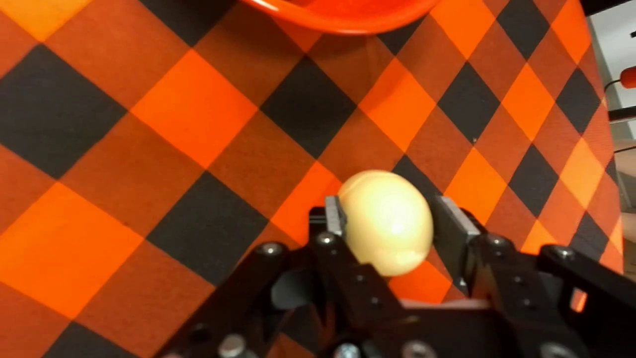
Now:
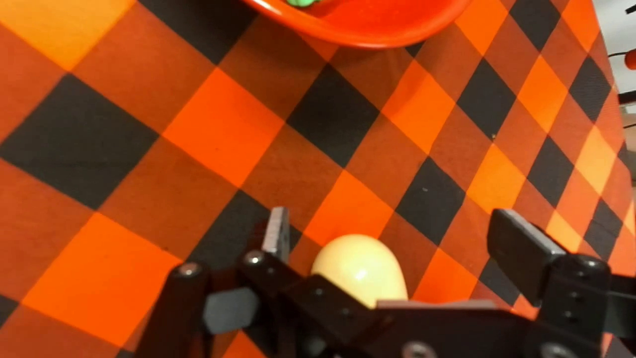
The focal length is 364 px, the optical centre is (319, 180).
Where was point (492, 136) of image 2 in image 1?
[473, 140]
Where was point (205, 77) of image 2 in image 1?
[179, 58]
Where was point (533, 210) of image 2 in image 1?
[514, 218]
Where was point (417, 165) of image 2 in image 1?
[393, 163]
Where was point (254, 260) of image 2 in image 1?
on the gripper
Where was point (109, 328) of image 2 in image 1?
[61, 299]
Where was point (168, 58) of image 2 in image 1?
[143, 37]
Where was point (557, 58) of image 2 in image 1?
[545, 68]
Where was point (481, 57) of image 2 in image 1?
[465, 61]
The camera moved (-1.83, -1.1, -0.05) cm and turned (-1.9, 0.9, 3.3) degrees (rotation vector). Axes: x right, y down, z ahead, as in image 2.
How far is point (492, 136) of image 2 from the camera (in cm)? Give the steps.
In image 1: (473, 140)
Lens distortion: small
Without the rotation = (473, 140) rotated by (1.9, -0.9, -3.3) degrees = (464, 119)
Parallax in x = 464 − 492 = -28 px
Pixels from centre = 464 − 319 = 145 px
Depth = (focal length × move right − pixels from centre × move ahead) / parallax = (364 × (-1.83) − 145 × (-0.05)) / (-28) = (-666.12 − (-7.25)) / (-28) = -658.87 / (-28) = 23.5 cm
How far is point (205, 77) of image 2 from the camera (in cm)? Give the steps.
In image 1: (179, 58)
Lens distortion: small
Without the rotation = (179, 58) rotated by (1.9, -0.9, -3.3) degrees = (163, 52)
Parallax in x = 163 − 205 = -42 px
Pixels from centre = 163 − 319 = -156 px
Depth = (focal length × move right − pixels from centre × move ahead) / parallax = (364 × (-1.83) − (-156) × (-0.05)) / (-42) = (-666.12 − 7.8) / (-42) = -673.92 / (-42) = 16.0 cm
